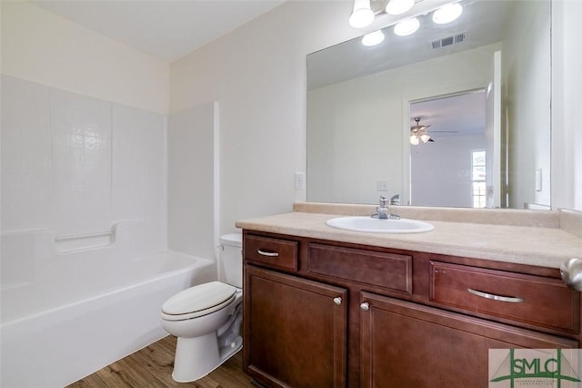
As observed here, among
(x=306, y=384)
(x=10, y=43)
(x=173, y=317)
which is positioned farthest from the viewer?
(x=10, y=43)

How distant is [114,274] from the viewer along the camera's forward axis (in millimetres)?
2180

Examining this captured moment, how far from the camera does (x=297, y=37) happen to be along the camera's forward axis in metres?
1.72

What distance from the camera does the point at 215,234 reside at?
7.16 ft

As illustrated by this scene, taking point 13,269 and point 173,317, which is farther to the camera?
point 13,269

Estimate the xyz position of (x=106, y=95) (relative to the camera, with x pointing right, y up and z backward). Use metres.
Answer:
(-1.62, 0.87, -2.17)

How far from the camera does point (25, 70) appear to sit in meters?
1.75

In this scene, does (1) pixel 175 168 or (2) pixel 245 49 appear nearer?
(2) pixel 245 49

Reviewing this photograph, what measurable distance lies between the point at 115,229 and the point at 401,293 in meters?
2.39

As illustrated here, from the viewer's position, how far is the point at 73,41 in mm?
1968

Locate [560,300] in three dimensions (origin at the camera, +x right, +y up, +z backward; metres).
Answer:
(0.68, -0.27, -0.62)

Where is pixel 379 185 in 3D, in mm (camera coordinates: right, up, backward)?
(529, 52, -1470)

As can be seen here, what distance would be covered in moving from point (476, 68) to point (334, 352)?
4.80ft

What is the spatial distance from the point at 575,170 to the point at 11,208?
10.1 feet

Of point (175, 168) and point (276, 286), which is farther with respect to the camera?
point (175, 168)

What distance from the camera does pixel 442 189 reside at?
129 centimetres

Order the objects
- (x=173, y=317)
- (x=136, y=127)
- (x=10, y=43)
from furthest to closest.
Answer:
(x=136, y=127)
(x=10, y=43)
(x=173, y=317)

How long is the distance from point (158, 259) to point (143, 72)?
1847 millimetres

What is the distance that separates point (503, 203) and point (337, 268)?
0.86 m

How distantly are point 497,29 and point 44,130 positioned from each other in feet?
9.54

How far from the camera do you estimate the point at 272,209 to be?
1860 mm

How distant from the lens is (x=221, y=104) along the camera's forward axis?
2168mm

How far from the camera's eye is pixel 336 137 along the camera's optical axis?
1.65 metres
